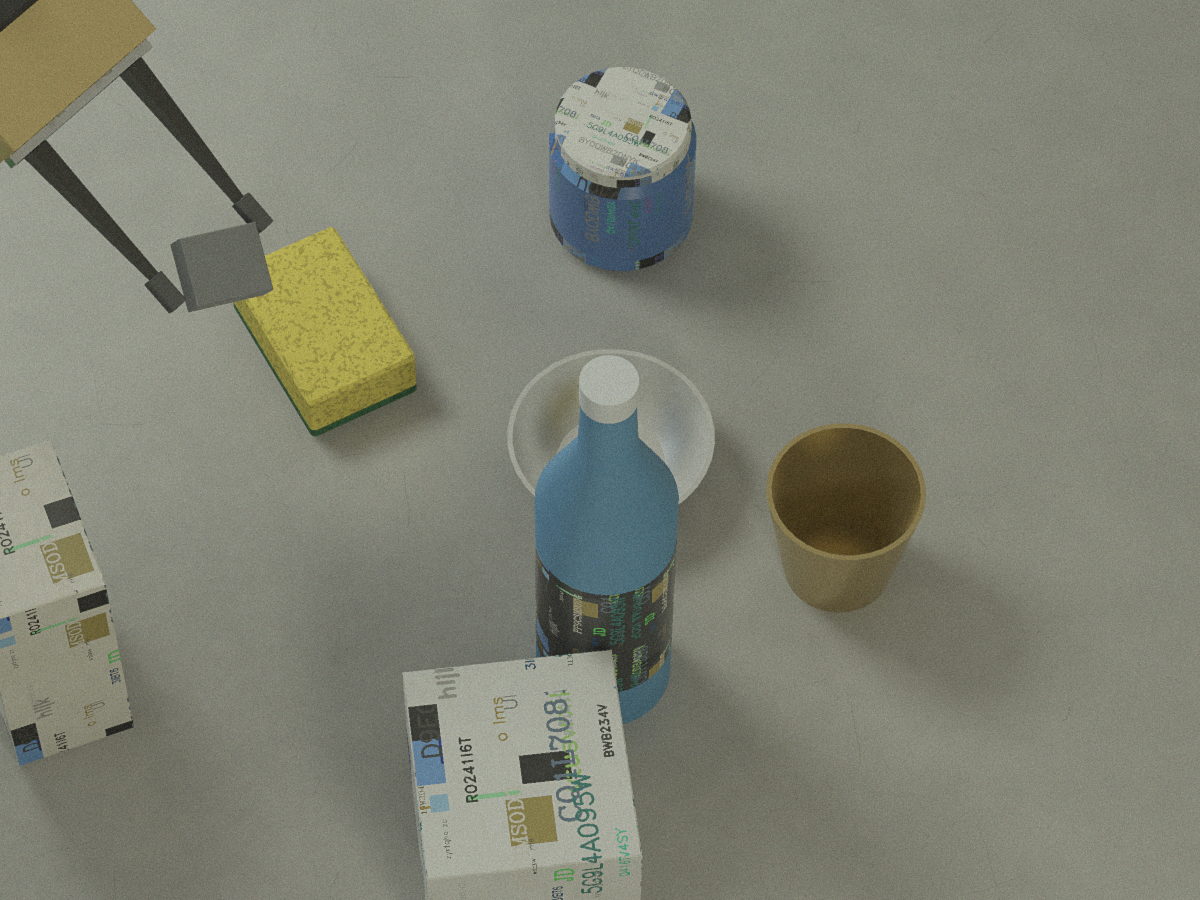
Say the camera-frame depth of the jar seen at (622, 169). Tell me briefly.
Approximately 7 feet.
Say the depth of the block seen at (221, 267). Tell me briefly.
Approximately 7 feet.
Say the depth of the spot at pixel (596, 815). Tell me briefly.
Approximately 7 feet.
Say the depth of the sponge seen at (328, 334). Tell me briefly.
Approximately 7 feet.
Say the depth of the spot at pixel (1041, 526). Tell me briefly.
Approximately 7 feet.
